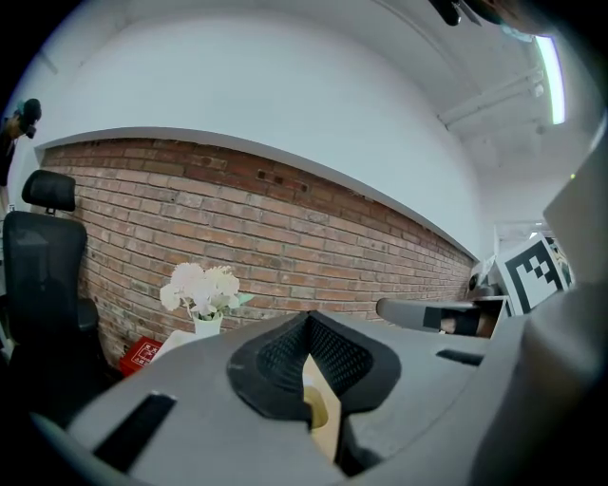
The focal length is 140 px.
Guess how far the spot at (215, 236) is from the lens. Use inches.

20.8 inches

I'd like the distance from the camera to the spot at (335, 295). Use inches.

27.6 inches

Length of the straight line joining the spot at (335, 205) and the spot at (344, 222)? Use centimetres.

9.7 centimetres

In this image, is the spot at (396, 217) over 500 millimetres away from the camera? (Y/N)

Y

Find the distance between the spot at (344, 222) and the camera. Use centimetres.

70.8 centimetres

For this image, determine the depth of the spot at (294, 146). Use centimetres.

47.2 centimetres

